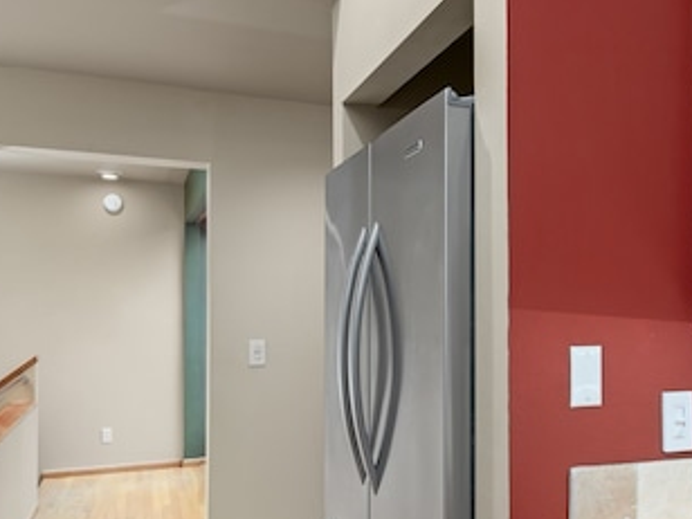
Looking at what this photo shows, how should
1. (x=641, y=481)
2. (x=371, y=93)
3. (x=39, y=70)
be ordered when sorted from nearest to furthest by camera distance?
(x=641, y=481)
(x=371, y=93)
(x=39, y=70)

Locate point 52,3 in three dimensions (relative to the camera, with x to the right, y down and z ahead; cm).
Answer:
(-108, -95, 261)

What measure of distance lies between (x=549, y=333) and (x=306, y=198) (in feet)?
8.19

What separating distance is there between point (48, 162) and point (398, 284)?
166 inches

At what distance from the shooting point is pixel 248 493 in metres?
3.37

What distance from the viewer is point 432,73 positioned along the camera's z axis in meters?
2.41

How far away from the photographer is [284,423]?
3464 millimetres

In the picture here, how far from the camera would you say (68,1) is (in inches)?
102

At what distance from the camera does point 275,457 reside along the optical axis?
11.2ft

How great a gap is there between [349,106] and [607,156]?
121 centimetres

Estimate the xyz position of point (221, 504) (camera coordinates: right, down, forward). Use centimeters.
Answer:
(-62, 124, 332)

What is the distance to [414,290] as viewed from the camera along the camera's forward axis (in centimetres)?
149

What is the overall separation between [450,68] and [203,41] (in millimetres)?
1124

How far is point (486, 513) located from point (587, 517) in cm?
20

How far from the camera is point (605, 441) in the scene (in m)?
1.27

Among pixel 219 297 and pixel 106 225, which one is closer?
pixel 219 297

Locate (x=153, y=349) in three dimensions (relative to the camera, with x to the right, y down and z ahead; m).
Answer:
(-1.62, 0.78, 5.71)

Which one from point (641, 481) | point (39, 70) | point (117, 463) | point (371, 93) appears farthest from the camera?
point (117, 463)

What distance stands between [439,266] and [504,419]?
344 millimetres

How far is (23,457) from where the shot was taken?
407 centimetres

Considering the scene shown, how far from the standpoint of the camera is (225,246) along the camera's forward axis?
3446 mm

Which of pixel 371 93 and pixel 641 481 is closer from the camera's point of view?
pixel 641 481

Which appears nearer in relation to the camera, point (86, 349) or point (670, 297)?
point (670, 297)
